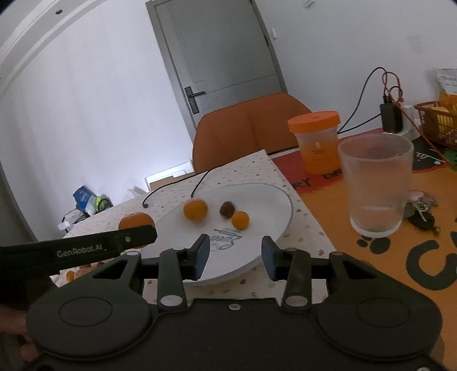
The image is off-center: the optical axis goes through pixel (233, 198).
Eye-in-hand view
How many inches is the orange-lidded cup from the camera along each axis? The axes are x right, y up, z backward; give signed x, y, z.
Answer:
(5.4, 4.0, -13.5)
